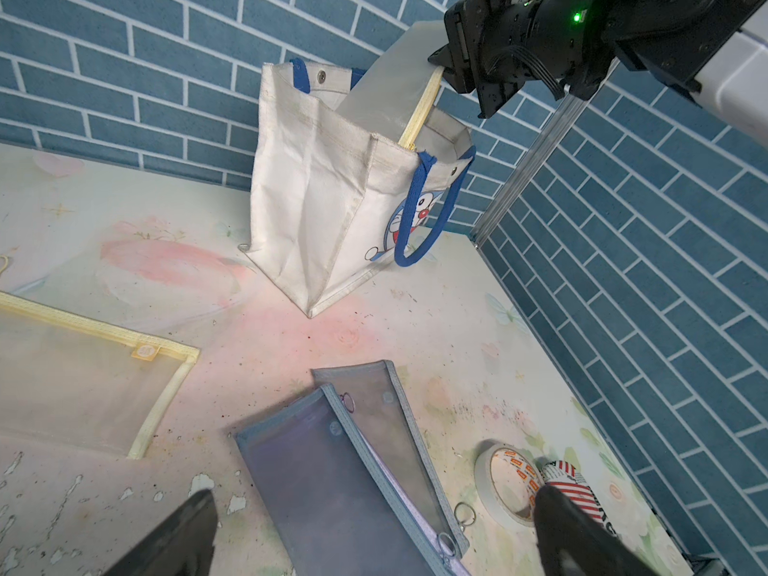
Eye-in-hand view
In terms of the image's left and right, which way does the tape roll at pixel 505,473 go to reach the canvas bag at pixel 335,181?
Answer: left
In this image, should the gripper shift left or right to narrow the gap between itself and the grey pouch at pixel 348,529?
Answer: left
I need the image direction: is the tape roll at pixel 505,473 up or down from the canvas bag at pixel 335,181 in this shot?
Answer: down
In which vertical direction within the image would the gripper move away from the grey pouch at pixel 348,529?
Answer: up
